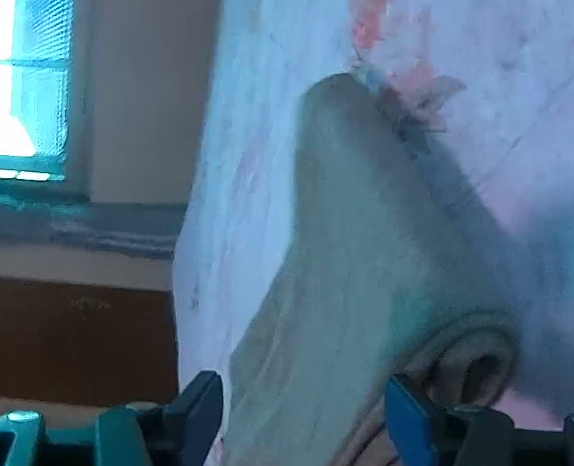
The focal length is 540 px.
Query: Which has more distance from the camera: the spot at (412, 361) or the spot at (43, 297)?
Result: The spot at (43, 297).
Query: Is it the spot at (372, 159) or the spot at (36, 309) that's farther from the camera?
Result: The spot at (36, 309).
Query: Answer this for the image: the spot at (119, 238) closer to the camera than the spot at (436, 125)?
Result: No.
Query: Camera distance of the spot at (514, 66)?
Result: 14.7 cm.
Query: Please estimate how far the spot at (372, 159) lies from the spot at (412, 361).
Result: 7.8 cm.
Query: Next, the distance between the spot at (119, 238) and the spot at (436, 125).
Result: 183.0 cm.
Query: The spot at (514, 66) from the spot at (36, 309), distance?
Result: 236.5 cm.
